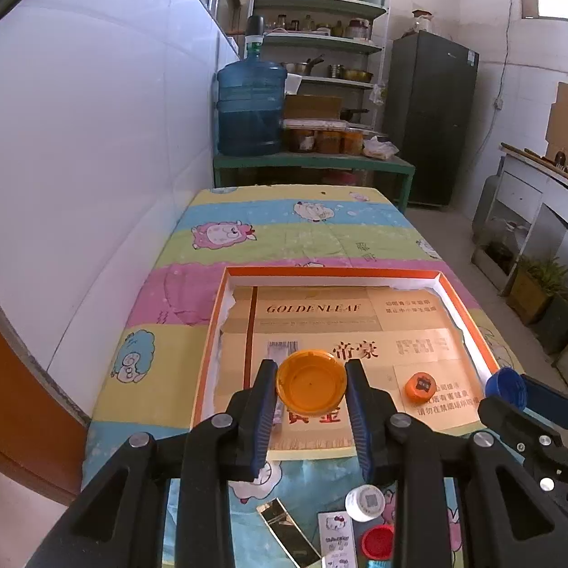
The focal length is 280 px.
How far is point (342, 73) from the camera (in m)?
1.58
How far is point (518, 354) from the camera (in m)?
0.96
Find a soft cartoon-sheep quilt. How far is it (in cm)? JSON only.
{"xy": [269, 232], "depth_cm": 48.2}
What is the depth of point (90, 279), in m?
0.22
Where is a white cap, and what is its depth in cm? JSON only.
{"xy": [363, 502], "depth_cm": 15.8}
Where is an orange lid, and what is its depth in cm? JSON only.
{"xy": [310, 381], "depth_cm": 11.6}
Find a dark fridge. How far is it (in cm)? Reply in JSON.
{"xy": [433, 114], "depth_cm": 159.6}
